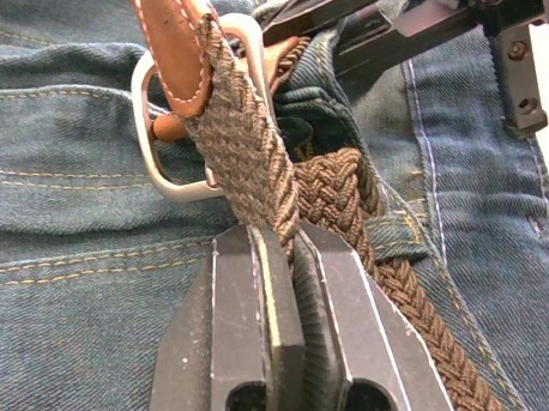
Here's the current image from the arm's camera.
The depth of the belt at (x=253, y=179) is 9.4 cm.
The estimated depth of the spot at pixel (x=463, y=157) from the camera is 17.7 cm.
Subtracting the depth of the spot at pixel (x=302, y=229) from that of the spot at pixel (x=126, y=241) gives 4.3 cm.
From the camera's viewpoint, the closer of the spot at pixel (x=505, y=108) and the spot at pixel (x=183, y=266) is the spot at pixel (x=183, y=266).
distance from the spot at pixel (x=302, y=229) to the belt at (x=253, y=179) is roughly 1.5 cm
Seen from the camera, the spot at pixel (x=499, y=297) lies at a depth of 14.1 cm.
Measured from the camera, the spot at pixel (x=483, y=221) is 15.9 cm away.
